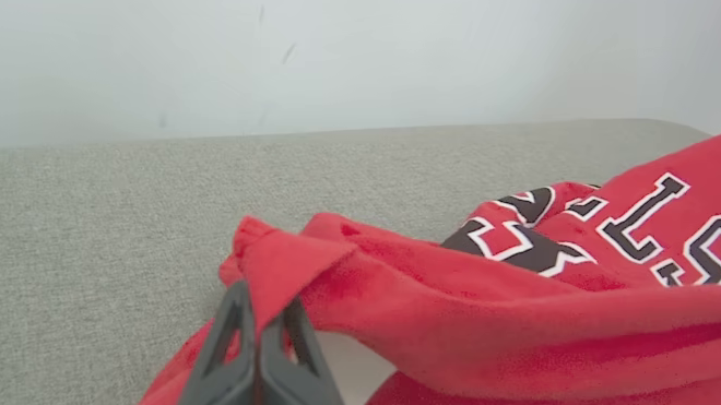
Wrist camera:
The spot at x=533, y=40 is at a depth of 0.670m.
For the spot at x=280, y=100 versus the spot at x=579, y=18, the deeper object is the spot at x=579, y=18.
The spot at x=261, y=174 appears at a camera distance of 0.298m.
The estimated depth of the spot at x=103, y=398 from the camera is 0.151m.
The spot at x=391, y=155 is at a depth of 0.364m.
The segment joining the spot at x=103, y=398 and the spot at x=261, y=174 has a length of 0.168m.
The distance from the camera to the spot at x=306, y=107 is 0.556m.
